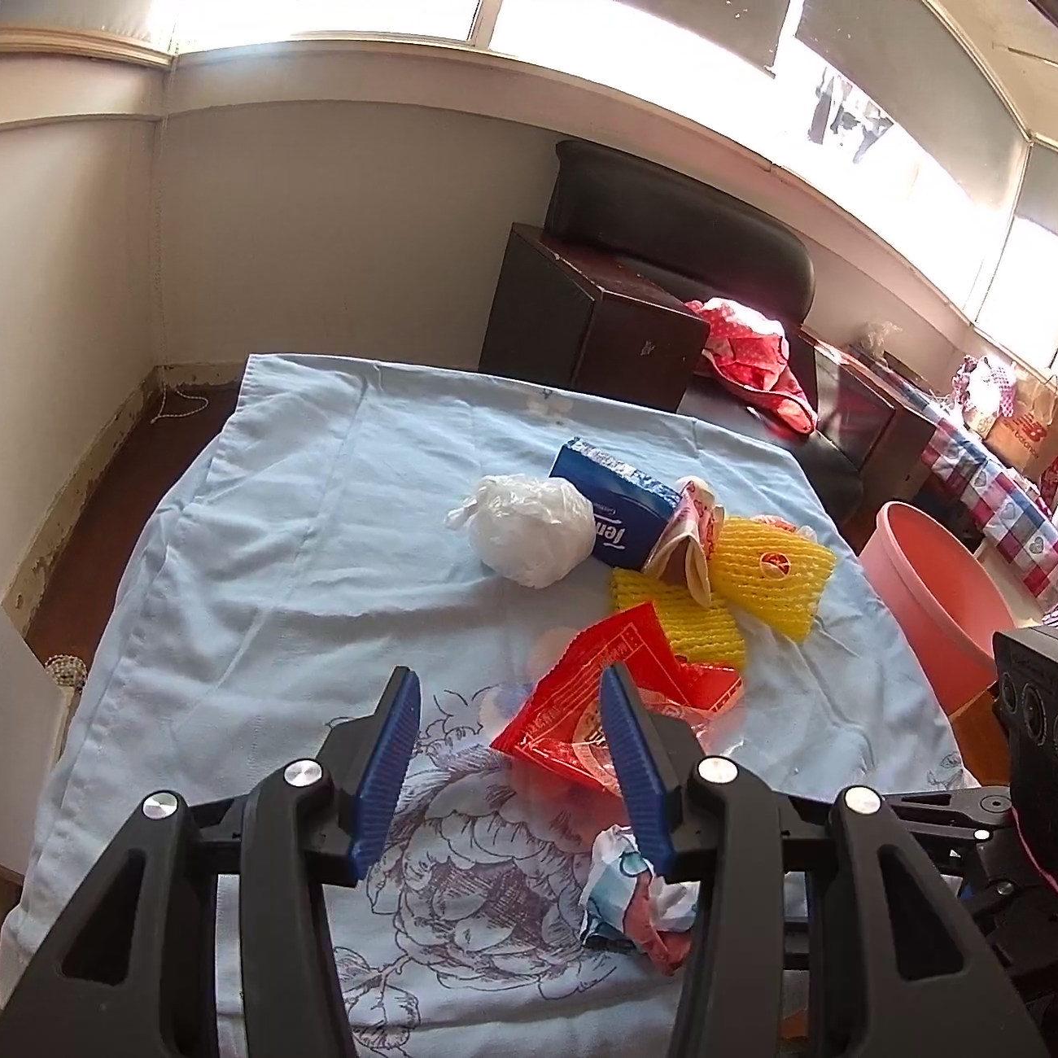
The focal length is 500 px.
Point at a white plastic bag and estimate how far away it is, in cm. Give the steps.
Location: (528, 526)
Edges: (481, 479), (574, 567)
Size in the image = √((574 - 481)² + (567 - 479)²) = 128 px
Real size ≈ 6.5 cm
Distance = focal length × real size / size in the image = 500 × 6.5 / 128 = 25.4 cm
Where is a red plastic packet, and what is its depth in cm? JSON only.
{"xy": [556, 732], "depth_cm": 18.6}
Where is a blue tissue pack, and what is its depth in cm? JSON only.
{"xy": [632, 504], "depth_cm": 27.0}
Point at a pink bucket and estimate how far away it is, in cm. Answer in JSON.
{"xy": [931, 570], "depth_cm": 43.1}
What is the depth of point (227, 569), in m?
0.221
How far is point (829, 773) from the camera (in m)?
0.211
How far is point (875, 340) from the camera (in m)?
1.472
